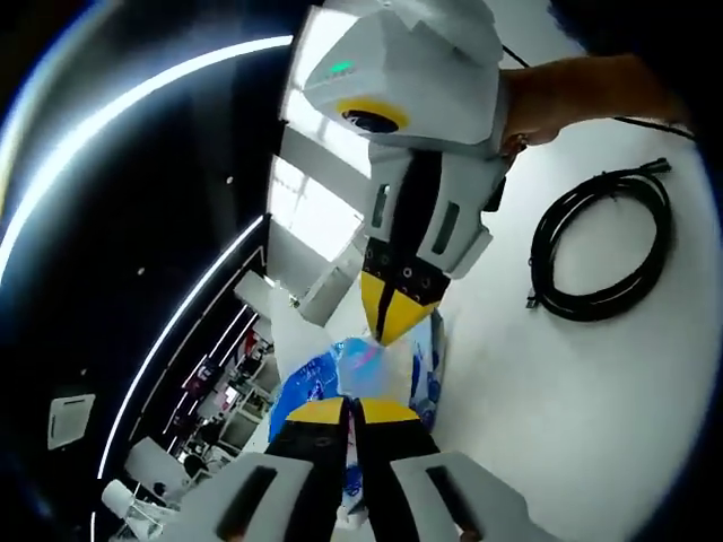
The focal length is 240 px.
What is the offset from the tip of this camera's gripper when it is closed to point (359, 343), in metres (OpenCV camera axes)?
(0.003, -0.008, 0.043)

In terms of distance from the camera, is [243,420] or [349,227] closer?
[243,420]

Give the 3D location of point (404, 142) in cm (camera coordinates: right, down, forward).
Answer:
(2.4, -7.2, 10.6)

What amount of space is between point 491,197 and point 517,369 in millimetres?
108

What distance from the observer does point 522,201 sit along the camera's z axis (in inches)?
9.22

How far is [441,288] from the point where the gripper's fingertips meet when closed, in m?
0.070

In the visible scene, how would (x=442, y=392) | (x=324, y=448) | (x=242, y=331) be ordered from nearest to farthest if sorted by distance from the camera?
1. (x=324, y=448)
2. (x=442, y=392)
3. (x=242, y=331)

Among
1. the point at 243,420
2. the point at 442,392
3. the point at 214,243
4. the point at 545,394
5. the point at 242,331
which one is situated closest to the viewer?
the point at 545,394

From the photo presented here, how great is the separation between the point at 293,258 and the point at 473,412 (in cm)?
543.1

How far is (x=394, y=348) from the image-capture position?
17.7 cm

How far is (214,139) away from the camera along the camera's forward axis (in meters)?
2.216

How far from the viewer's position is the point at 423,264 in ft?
0.452

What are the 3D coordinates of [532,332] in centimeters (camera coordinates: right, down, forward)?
(12.0, 3.3, 13.0)

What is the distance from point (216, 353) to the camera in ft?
14.975

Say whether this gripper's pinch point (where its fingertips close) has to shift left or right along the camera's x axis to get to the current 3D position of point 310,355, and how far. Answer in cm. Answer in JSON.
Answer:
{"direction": "left", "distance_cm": 3.5}

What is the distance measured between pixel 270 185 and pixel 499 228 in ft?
14.833

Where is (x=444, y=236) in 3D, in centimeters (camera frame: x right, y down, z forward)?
(4.7, -2.6, 12.3)

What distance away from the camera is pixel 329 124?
2513mm

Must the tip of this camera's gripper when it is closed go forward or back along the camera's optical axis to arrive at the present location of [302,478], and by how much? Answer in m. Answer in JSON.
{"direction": "back", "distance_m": 0.077}

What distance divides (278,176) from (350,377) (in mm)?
4293

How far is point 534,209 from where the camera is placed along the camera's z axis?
0.661 feet

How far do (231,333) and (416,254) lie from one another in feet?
18.767

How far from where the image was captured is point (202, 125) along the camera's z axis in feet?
6.195

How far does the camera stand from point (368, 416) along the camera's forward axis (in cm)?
8.8

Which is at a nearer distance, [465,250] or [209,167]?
[465,250]

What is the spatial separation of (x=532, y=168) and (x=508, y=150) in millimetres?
249
